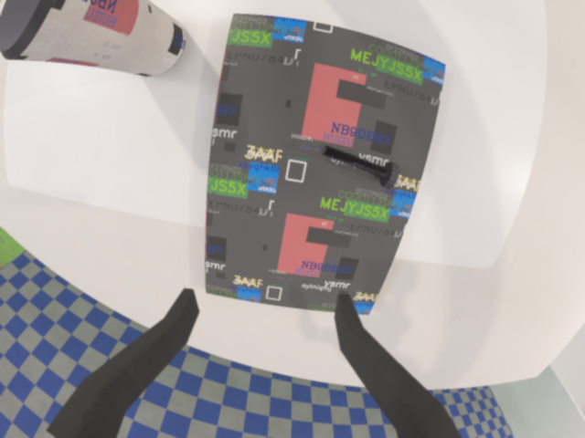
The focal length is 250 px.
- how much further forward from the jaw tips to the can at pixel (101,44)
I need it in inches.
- Around 1.0 in forward.
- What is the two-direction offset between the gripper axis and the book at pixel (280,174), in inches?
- Go 0.1 in right and 1.2 in up.
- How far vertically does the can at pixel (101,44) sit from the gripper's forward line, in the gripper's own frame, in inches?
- The can at pixel (101,44) is 4.8 in up.
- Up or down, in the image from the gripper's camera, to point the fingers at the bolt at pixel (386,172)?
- The gripper should go up.
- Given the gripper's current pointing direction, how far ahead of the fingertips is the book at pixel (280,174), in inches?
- 4.0 in more.
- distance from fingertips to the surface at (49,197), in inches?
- Estimated at 12.0 in.
